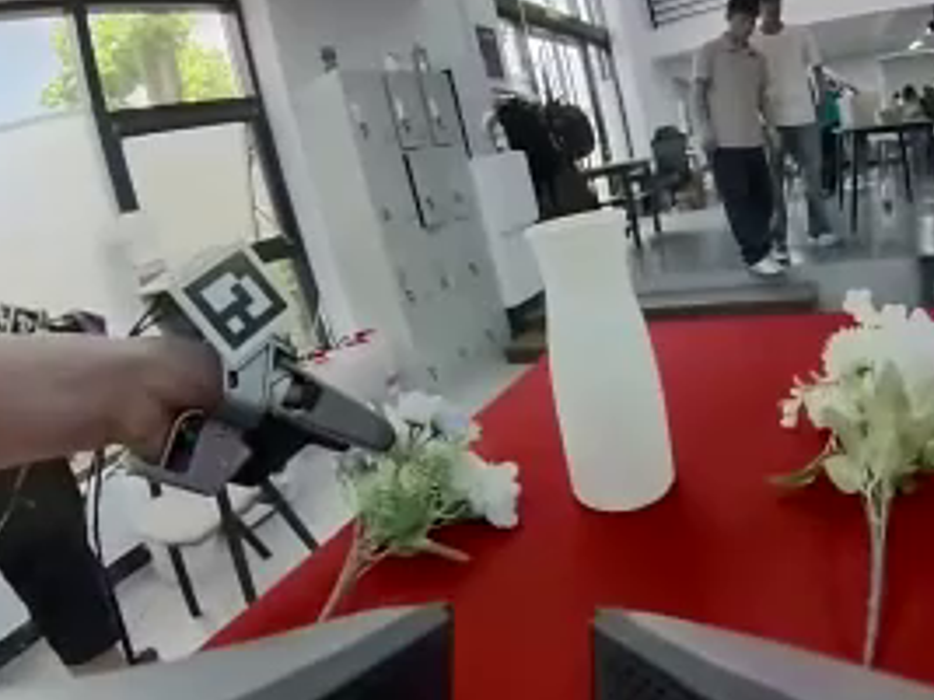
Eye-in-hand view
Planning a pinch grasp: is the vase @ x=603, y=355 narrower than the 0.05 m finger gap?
No
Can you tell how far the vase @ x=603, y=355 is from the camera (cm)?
About 39.3 cm.
